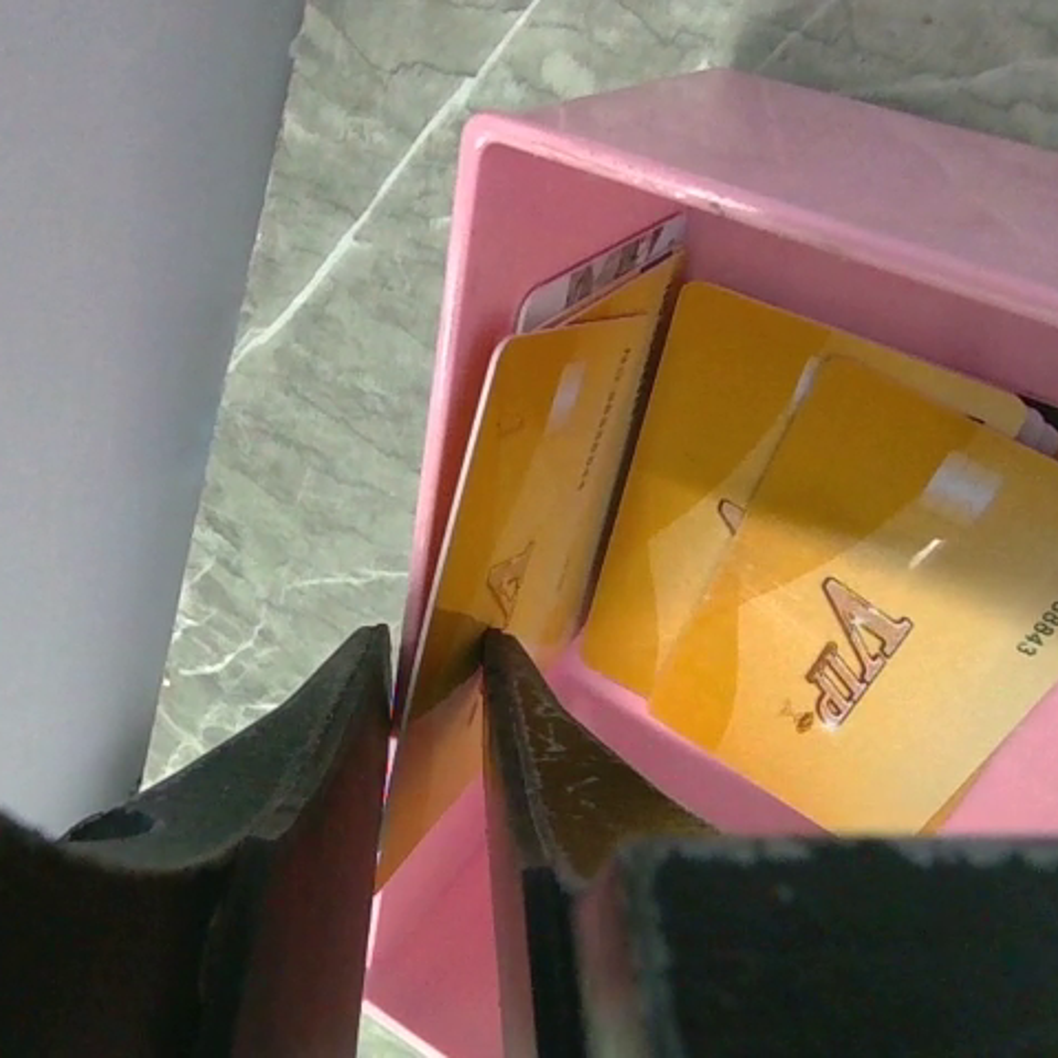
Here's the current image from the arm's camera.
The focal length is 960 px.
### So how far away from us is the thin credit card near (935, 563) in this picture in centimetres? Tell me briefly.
Roughly 14.8 cm from the viewpoint.

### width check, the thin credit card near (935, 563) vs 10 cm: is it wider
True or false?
false

